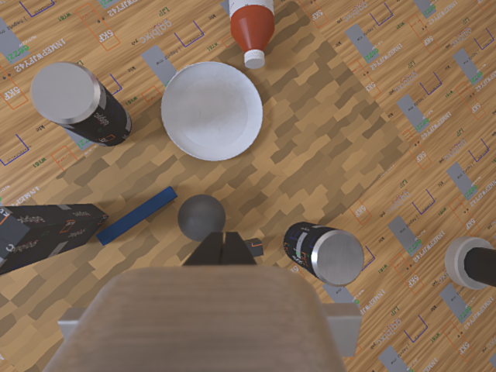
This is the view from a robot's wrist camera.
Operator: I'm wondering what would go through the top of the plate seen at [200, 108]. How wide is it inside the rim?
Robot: 0.152 meters
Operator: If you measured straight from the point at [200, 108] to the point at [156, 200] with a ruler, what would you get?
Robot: 0.157 meters
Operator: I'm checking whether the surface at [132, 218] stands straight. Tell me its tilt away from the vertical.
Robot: 90 deg
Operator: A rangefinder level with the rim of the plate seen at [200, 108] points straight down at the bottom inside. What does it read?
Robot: 0.011 meters
